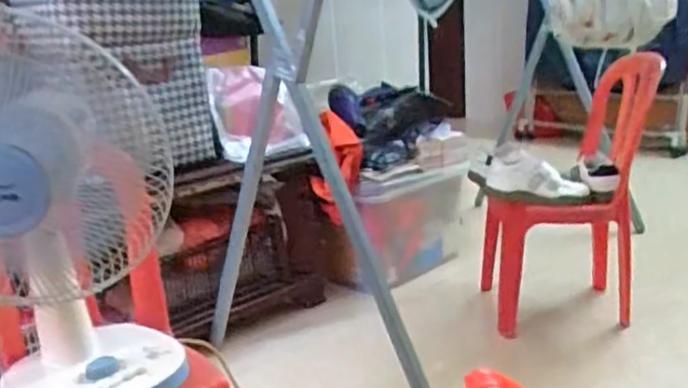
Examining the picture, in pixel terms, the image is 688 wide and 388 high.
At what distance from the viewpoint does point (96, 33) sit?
4.402 feet

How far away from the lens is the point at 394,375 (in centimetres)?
146.5

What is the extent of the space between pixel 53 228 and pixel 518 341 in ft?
3.907

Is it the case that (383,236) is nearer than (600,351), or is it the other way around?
(600,351)

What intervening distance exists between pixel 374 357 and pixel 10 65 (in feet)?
3.256

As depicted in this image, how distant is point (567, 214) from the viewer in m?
1.483

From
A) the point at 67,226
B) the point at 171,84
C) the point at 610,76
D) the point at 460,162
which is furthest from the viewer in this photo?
the point at 460,162

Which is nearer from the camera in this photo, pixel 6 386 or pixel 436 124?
pixel 6 386

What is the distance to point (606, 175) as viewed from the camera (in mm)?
1499

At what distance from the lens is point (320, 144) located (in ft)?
4.840

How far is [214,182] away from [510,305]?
793mm

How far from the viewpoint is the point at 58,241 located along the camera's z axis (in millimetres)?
791

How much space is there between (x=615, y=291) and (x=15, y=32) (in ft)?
5.052

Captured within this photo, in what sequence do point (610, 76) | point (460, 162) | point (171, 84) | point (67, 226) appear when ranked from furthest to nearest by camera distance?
1. point (460, 162)
2. point (610, 76)
3. point (171, 84)
4. point (67, 226)

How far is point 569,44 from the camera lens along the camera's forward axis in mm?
1984

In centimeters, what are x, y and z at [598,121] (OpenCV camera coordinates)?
(69.2, -19.6, 179.1)

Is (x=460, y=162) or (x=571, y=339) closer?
(x=571, y=339)

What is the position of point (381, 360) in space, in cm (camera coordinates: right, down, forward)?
(8.7, 38.3, 152.0)

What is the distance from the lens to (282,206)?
1717 mm

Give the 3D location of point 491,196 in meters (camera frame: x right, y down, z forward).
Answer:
(0.351, 0.006, 1.568)

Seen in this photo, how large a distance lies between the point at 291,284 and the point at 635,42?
1.167 m

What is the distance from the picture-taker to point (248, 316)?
1.798 m

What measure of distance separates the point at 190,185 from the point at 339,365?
1.750 ft
